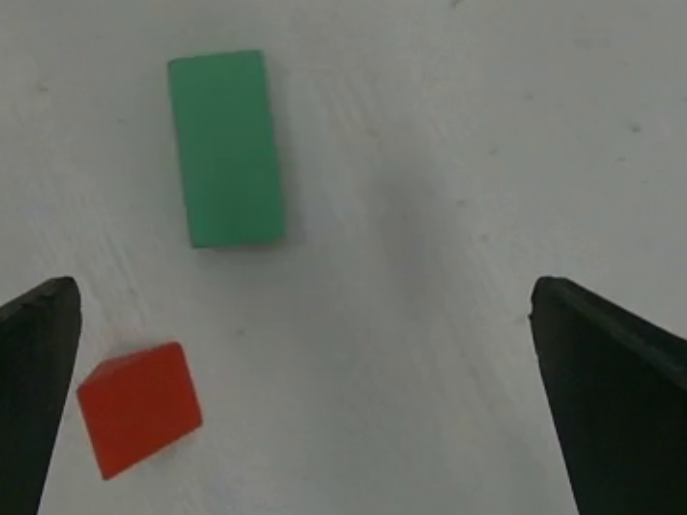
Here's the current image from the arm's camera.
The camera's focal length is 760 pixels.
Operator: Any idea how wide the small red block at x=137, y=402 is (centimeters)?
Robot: 4 centimeters.
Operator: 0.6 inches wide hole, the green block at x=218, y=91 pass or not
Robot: No.
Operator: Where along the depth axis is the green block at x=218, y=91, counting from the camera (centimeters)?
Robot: 23 centimeters.
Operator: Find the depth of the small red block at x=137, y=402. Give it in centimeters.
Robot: 23 centimeters.
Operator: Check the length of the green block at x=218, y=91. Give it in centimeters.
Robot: 6 centimeters.
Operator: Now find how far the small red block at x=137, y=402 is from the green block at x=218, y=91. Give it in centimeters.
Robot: 10 centimeters.
